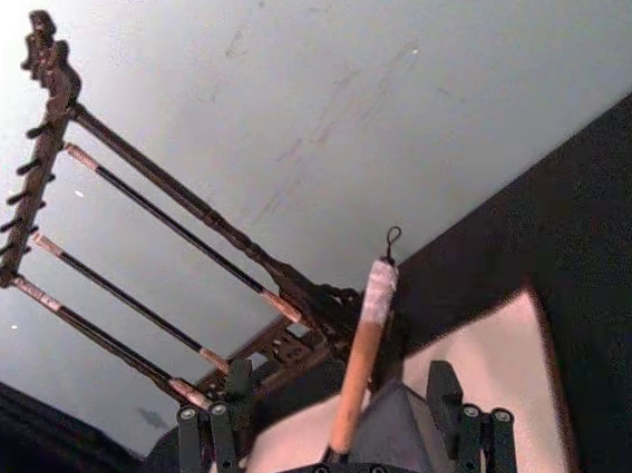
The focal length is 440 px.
the spot at 81,9 or the spot at 106,198 farther away	The spot at 106,198.
the spot at 459,167 distance to camera	43.5 centimetres.
nearer item, the spot at 355,147 vs the spot at 611,381	The spot at 611,381.
the spot at 49,407 or the spot at 464,318 farther away	The spot at 49,407.
the spot at 459,167 to the spot at 49,407 dist	103.7 centimetres.
